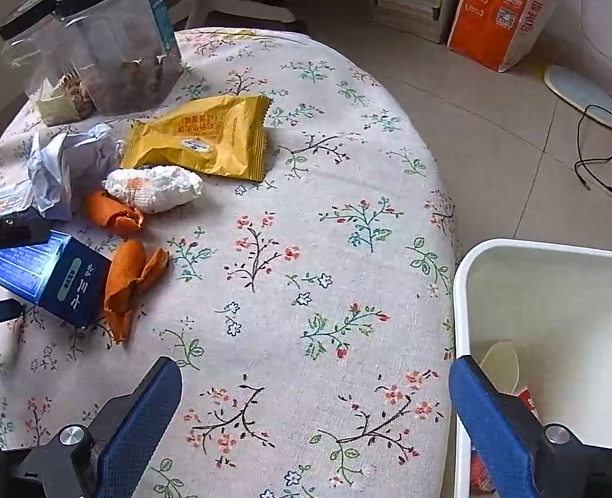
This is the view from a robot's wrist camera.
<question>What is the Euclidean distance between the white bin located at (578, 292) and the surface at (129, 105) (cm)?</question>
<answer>As the crow flies, the white bin located at (578, 292) to the surface at (129, 105) is 49.2 cm.</answer>
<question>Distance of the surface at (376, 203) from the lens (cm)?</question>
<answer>By my estimate, the surface at (376, 203) is 25.7 cm from the camera.</answer>
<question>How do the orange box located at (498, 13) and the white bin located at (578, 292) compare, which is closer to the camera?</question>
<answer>Comparing how far the orange box located at (498, 13) and the white bin located at (578, 292) are from the camera, the nearer is the white bin.</answer>
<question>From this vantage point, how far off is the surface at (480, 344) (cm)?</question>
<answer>The camera sees the surface at (480, 344) at a depth of 36.6 cm.</answer>
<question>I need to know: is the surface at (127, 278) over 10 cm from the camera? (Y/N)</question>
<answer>Y.</answer>
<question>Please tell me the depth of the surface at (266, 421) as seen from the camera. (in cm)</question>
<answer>The distance from the camera to the surface at (266, 421) comes out to 18.8 cm.</answer>
